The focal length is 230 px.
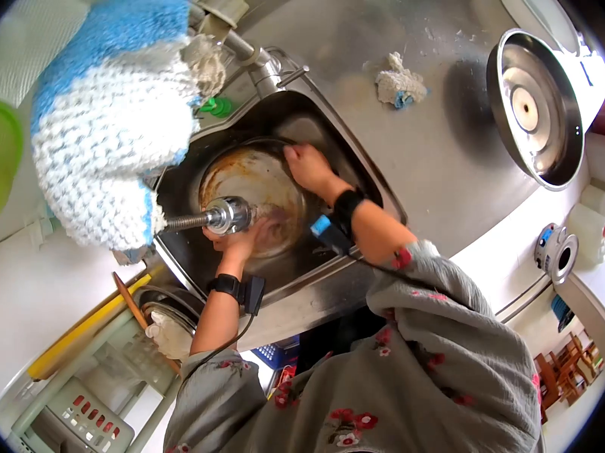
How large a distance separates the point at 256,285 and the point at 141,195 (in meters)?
0.294

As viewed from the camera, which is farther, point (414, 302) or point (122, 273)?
point (122, 273)

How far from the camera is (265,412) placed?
0.628 ft

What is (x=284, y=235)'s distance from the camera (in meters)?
0.447

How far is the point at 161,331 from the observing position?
418 millimetres

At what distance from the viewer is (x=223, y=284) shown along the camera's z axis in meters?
0.364

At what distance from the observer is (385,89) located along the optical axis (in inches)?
10.92

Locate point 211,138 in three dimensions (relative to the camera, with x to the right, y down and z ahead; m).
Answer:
(-0.234, -0.229, 0.541)

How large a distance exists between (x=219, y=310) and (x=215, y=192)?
0.235m

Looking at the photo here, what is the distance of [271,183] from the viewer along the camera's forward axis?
0.417m

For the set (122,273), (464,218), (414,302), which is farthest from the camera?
(122,273)

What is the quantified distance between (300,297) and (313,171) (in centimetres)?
25.0

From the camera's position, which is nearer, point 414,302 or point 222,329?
point 414,302

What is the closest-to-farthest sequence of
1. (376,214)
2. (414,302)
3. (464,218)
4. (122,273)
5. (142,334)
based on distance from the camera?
(414,302), (376,214), (464,218), (122,273), (142,334)

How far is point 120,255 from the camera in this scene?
41.7cm

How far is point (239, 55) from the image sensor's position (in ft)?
0.762

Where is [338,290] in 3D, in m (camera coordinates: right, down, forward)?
(0.069, 0.122, 0.432)

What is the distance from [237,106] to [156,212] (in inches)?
10.97

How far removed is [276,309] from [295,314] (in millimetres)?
45

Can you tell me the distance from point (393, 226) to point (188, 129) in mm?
248

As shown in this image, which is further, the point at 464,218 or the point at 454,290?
the point at 464,218

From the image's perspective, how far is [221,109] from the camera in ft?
1.109

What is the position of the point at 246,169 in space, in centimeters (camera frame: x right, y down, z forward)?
(-10.3, -10.7, 41.3)
